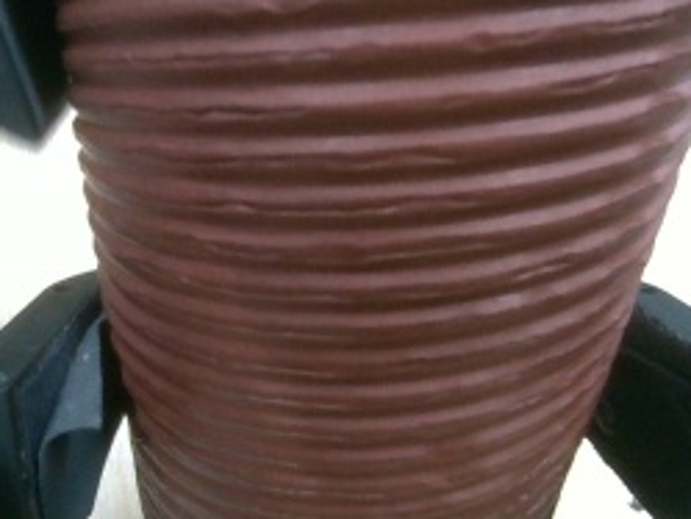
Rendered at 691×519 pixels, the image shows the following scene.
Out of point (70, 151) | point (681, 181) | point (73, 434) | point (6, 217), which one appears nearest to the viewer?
point (73, 434)

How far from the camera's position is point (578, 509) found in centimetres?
17.6

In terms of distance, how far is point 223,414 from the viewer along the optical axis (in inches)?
2.16

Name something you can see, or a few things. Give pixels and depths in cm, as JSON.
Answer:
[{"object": "ribbed brown paper cup", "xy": [384, 206], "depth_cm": 4.4}]

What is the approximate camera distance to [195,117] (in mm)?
42

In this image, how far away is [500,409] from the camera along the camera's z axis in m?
0.056

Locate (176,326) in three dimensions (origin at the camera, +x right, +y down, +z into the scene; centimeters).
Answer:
(-1.5, 0.6, 5.2)

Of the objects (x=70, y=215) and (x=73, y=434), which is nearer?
(x=73, y=434)

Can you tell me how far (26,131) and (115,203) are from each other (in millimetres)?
19

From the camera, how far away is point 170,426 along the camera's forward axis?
0.196 feet

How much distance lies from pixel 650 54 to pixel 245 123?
0.098 ft

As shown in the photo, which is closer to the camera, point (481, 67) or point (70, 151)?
point (481, 67)

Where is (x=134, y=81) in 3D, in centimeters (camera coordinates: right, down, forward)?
(-1.6, -1.3, 4.4)

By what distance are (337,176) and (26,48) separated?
0.126ft

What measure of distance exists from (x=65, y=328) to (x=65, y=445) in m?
0.013

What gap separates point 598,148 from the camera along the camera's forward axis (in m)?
0.047

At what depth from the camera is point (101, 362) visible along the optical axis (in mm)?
69

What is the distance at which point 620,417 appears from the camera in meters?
0.079
